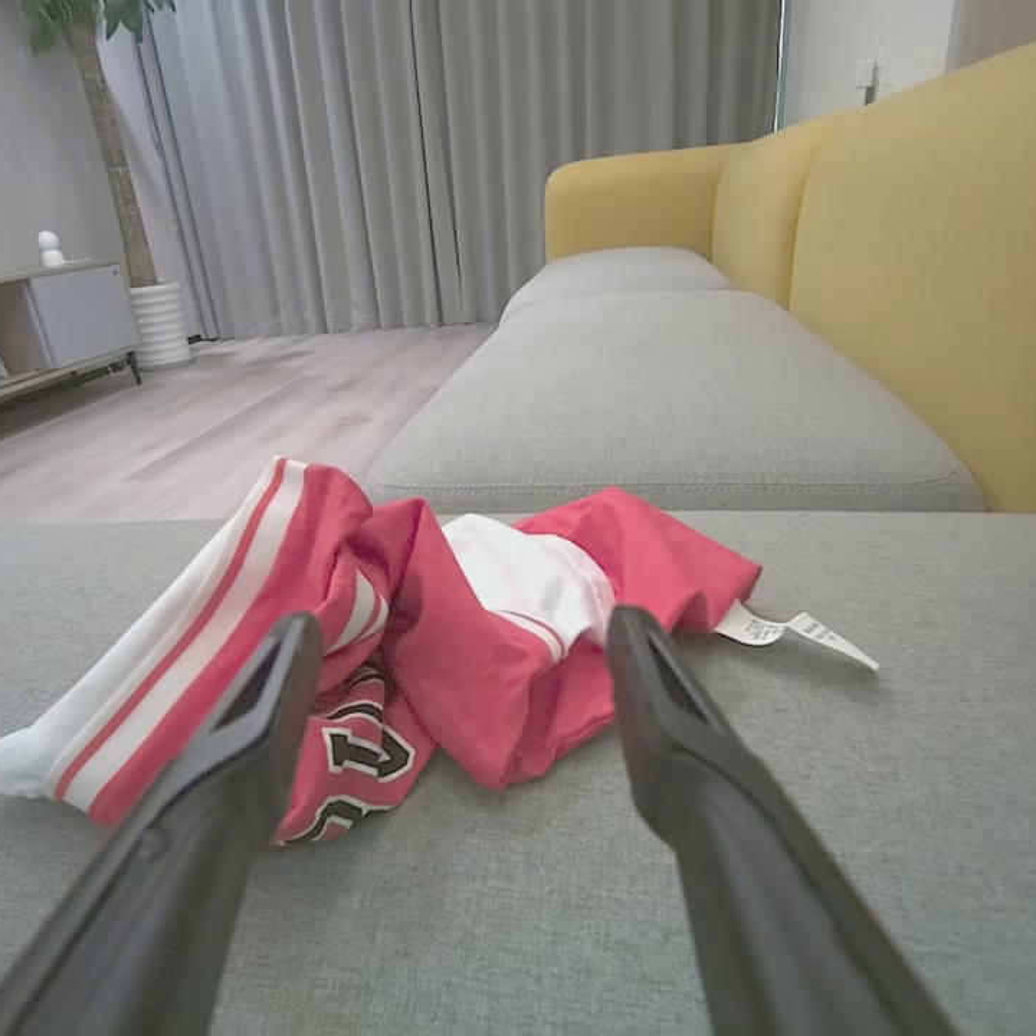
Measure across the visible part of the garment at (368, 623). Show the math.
True size: about 10.4 cm
Endpoints: (350, 825), (379, 507)
Size in pixels = sqrt((379 - 350)^2 + (825 - 507)^2) = 319 px
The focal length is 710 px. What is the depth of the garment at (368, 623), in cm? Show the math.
Depth = focal length * true size / size in pixels = 710 * 10.4 / 319 = 23.1 cm
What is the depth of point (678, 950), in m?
0.184
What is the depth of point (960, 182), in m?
0.693
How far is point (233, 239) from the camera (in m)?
3.732
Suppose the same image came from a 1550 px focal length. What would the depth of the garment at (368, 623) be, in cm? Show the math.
Depth = focal length * true size / size in pixels = 1550 * 10.4 / 319 = 50.5 cm
